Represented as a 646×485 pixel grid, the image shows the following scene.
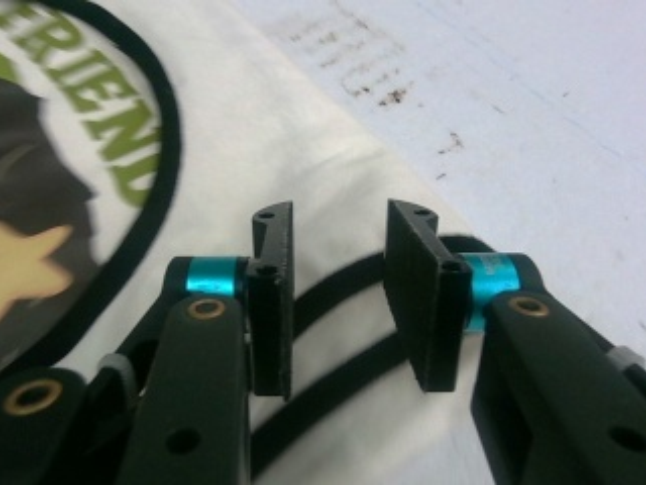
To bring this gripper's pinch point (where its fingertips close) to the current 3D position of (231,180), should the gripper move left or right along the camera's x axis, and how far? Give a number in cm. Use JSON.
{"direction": "left", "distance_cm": 3.4}

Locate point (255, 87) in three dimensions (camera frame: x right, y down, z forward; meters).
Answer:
(-0.028, -0.063, 0.177)

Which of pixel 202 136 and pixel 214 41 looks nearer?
pixel 202 136

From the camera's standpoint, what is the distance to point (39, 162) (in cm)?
14.3

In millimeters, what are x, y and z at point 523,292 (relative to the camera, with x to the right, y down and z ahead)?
(35, 9, 78)

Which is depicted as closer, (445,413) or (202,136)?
(445,413)

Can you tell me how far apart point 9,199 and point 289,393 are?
11.4 cm

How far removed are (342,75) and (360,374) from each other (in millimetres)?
129

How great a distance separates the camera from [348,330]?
0.427ft

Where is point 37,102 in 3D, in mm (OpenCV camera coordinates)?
(-107, -52, 156)

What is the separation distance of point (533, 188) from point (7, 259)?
0.185m

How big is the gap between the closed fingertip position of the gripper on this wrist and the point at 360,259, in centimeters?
3.1

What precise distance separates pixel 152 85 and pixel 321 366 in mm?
125

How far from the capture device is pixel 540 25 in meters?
0.235

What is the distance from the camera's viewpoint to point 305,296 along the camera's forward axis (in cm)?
13.4

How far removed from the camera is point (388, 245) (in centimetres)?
11.2

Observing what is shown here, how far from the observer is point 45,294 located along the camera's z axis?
121 millimetres

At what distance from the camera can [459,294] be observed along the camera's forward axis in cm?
7.9

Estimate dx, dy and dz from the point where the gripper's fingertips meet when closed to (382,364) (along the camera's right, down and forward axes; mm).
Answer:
(15, 29, 14)

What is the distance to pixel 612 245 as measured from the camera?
0.168m

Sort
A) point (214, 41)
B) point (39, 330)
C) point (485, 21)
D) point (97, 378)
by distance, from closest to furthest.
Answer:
point (97, 378)
point (39, 330)
point (214, 41)
point (485, 21)

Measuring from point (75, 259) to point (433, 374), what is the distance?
0.106m

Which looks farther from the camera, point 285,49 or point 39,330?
point 285,49

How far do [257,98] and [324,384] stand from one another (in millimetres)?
113

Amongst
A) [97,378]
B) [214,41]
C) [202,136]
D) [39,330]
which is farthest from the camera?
[214,41]

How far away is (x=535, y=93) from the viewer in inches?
8.08

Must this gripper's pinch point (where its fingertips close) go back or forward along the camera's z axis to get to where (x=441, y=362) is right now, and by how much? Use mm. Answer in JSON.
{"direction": "back", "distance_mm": 29}
